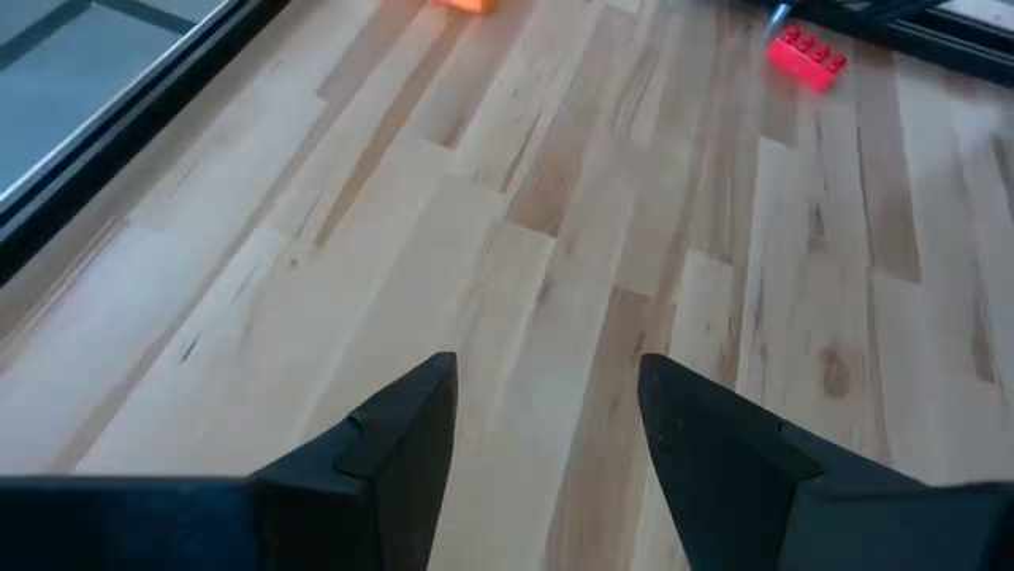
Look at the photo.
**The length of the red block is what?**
approx. 0.063 meters

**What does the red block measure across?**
approx. 0.037 meters

